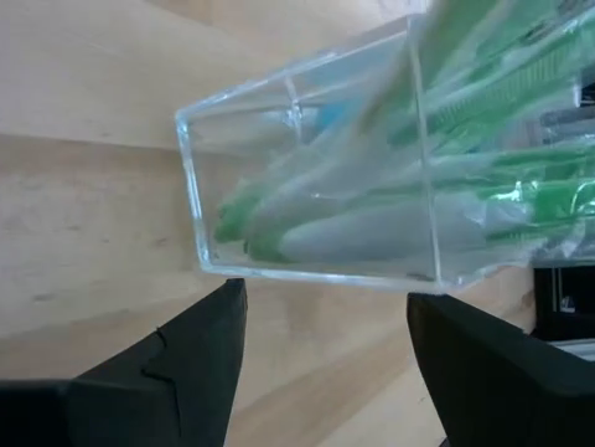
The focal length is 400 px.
**Is the spot at pixel <41, 83> out past 18 cm from the camera? True or false?**
False.

**Camera distance of the spot at pixel <511, 272>? Use a full sentence.**
In camera coordinates, the spot at pixel <511, 272> has a depth of 43.8 cm.

**Distance from camera to the spot at pixel <3, 80>: does it exceed 5.9 cm? True or false?**
True.

**Which of these two is further from the camera: the spot at pixel <224, 347>, the spot at pixel <236, 190>? Use a full sentence.**
Depth comparison of the spot at pixel <224, 347> and the spot at pixel <236, 190>: the farther is the spot at pixel <236, 190>.

**How far is the spot at pixel <422, 390> from me, looking through this camera? Use a full sentence.**
The camera depth at the spot at pixel <422, 390> is 25.7 cm.

**What's the length of the vector from the spot at pixel <3, 80> to the spot at pixel <511, 272>? Use a full sentence.**
The spot at pixel <511, 272> lies at a distance from the spot at pixel <3, 80> of about 46.7 cm.

